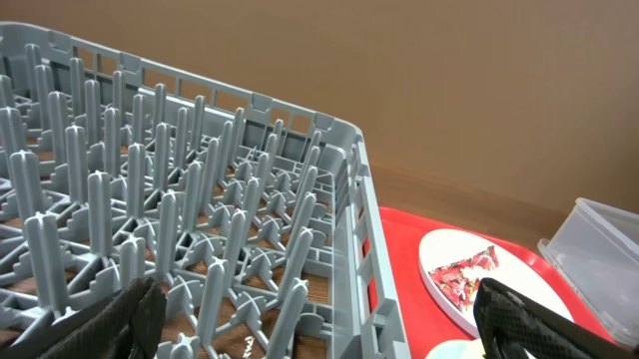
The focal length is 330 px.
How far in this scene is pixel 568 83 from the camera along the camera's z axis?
1.867ft

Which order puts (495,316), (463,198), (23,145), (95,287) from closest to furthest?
(495,316)
(95,287)
(23,145)
(463,198)

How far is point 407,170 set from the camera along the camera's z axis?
0.653m

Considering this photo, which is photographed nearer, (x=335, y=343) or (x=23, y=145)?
(x=335, y=343)

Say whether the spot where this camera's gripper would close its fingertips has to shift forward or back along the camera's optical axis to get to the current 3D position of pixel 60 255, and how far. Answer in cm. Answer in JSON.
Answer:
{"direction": "forward", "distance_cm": 10.4}

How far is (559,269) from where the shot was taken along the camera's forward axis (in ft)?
1.576

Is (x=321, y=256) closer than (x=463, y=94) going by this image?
Yes

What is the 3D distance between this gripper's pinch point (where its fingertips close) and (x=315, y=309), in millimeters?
200

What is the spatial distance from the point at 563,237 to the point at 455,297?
0.272m

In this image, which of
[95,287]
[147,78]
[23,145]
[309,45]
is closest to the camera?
[95,287]

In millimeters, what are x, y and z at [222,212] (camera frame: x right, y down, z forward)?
(-101, 33, 334)

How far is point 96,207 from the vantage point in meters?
0.239

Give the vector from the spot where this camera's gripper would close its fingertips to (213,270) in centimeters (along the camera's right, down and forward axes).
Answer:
(-6.3, 2.0, 9.7)

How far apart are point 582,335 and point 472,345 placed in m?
0.173

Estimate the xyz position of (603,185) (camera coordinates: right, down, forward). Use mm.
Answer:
(596, 12, 673)

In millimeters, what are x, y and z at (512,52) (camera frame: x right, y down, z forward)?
(326, -217, 544)

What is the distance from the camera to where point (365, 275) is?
258 millimetres

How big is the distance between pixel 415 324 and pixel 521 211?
1.499 ft

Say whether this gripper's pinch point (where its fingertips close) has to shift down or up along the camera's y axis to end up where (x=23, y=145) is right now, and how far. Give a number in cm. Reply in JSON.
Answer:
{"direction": "up", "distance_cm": 6.7}

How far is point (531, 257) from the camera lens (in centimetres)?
47.8

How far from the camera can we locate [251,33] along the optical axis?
0.531 m

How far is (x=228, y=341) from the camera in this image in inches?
9.73

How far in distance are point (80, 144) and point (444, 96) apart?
1.776ft

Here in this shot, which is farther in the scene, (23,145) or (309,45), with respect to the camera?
(309,45)

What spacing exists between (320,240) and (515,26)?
484mm

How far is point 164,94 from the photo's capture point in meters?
0.402

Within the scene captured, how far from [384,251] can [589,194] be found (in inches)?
27.06
